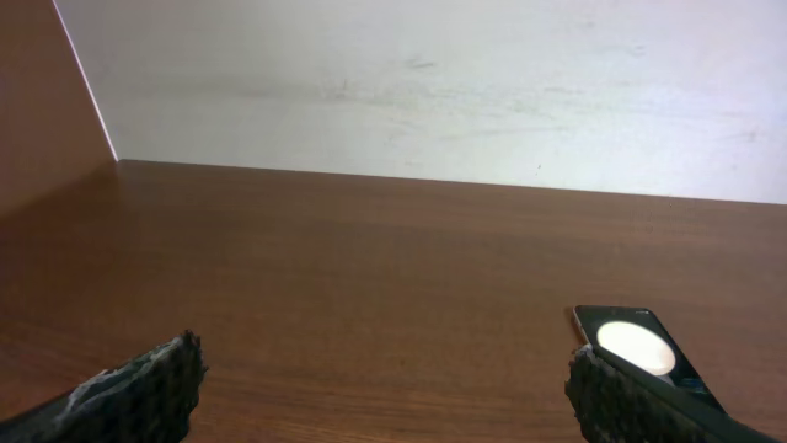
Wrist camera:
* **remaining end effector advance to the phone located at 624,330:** 0.193 metres
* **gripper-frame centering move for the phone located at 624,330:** 0.196 metres right, then 0.159 metres down
